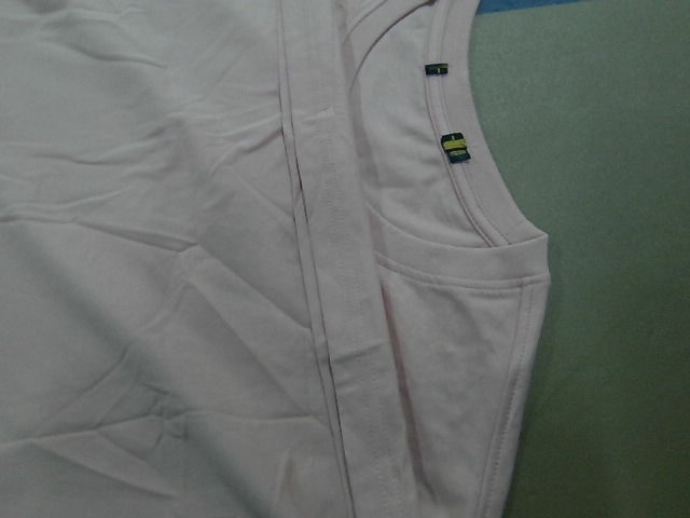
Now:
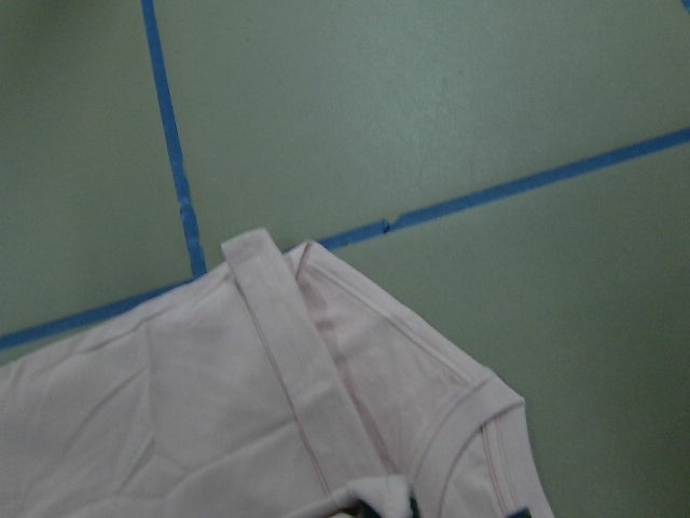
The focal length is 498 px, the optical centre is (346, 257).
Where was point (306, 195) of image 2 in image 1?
out of view
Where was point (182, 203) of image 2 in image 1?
out of view
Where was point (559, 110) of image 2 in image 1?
out of view
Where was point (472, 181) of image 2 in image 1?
out of view
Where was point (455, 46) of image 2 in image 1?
out of view
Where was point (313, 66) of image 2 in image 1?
out of view
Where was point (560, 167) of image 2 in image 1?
out of view
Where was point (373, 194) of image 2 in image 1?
out of view
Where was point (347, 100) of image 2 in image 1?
out of view
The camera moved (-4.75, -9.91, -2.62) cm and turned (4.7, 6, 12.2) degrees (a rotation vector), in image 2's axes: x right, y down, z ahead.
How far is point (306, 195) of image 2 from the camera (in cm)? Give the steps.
In image 1: out of view, so can't triangulate
Depth by eye: about 34.1 cm
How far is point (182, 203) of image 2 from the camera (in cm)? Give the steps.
In image 1: out of view, so can't triangulate
Depth by eye: about 34.7 cm
